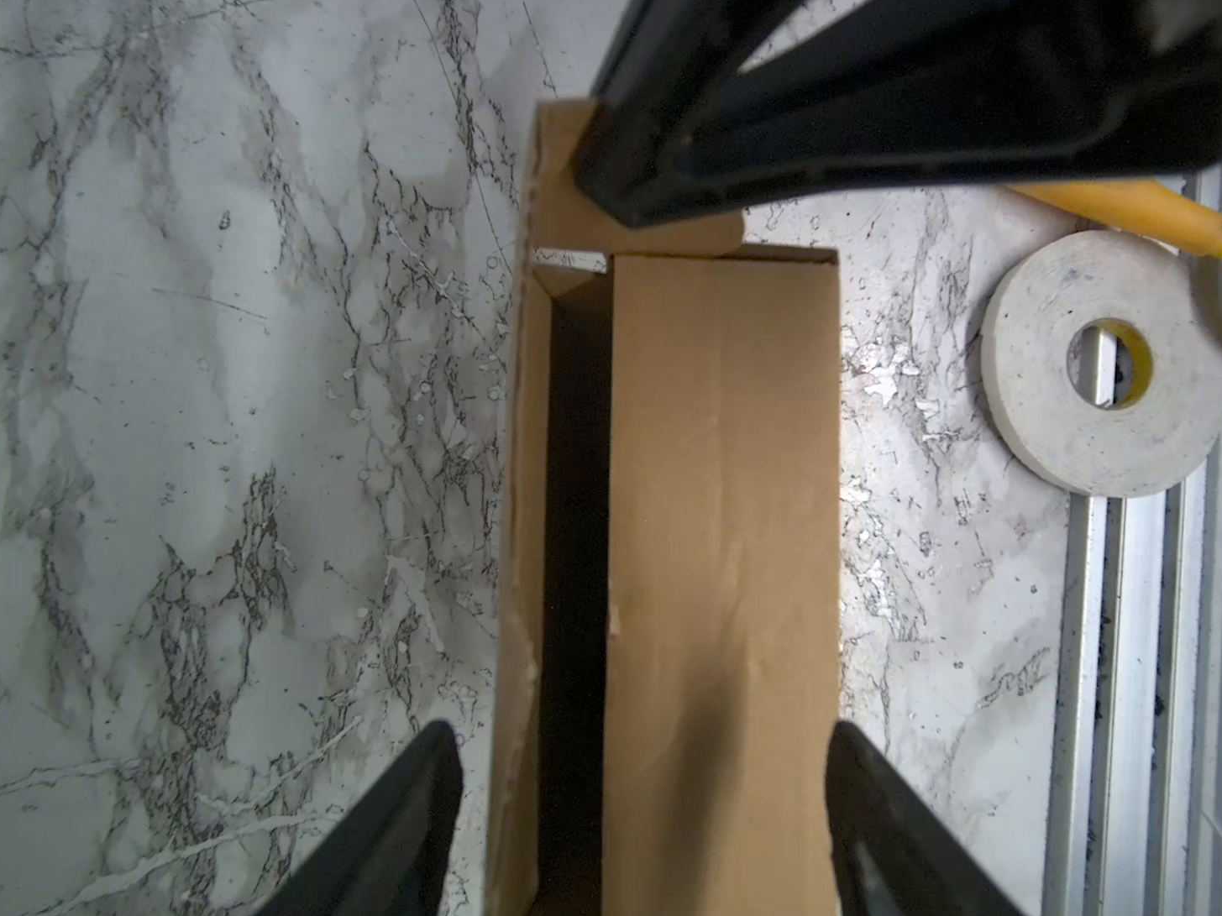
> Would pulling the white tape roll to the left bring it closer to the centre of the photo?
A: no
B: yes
B: yes
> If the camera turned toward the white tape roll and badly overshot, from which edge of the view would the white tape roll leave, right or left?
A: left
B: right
A: left
